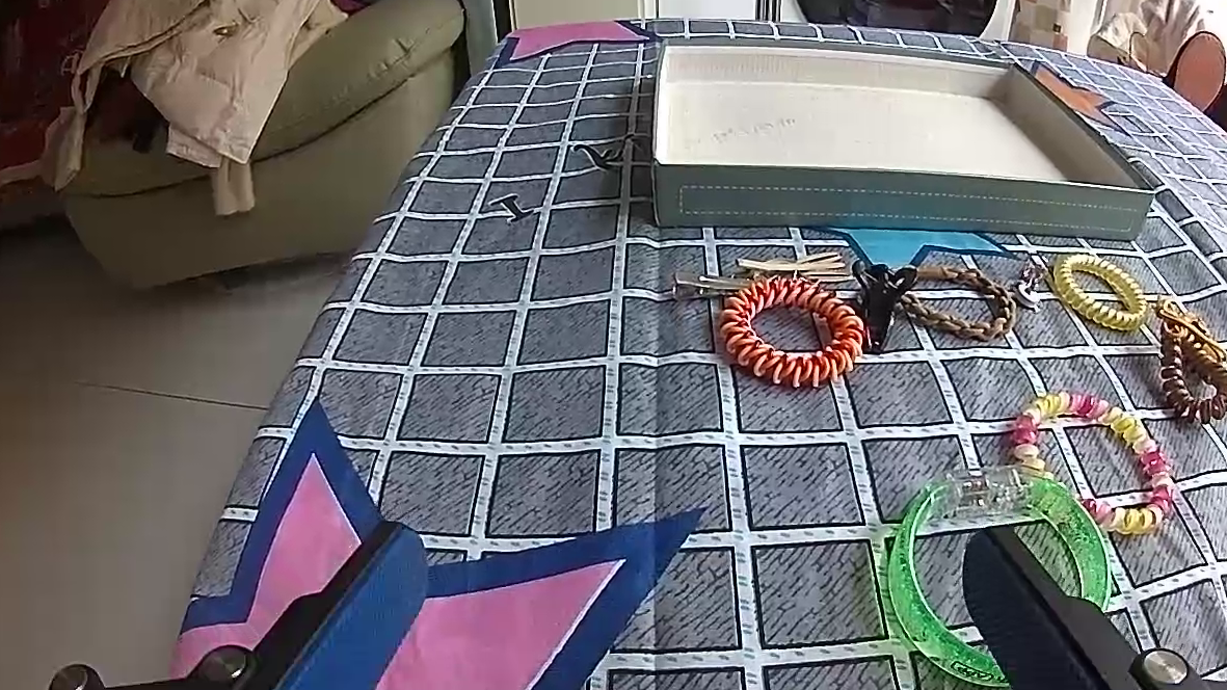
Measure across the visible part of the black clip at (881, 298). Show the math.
True size ≈ 3.6 cm
Edges: (876, 352), (885, 265)
Apparent size = sqrt((885 - 876)^2 + (352 - 265)^2) = 87 px
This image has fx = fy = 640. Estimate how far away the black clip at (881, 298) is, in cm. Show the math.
Distance from the camera = focal length * true size / apparent size = 640 * 3.6 / 87 = 26.5 cm
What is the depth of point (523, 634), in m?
0.170
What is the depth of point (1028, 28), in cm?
132.3
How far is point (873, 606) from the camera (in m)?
0.174
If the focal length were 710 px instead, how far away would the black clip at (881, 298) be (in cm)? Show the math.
Distance from the camera = focal length * true size / apparent size = 710 * 3.6 / 87 = 29.4 cm
